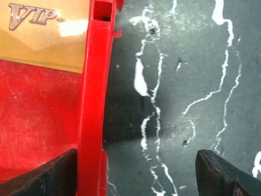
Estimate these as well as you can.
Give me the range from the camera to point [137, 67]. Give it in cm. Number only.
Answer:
18.8
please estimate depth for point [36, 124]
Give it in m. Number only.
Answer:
0.188
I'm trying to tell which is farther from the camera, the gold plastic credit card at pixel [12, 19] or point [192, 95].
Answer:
point [192, 95]
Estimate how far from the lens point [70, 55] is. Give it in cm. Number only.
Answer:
16.5
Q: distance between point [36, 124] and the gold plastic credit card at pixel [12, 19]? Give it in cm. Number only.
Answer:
6.9
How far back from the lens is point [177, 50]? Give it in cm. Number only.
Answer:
18.7
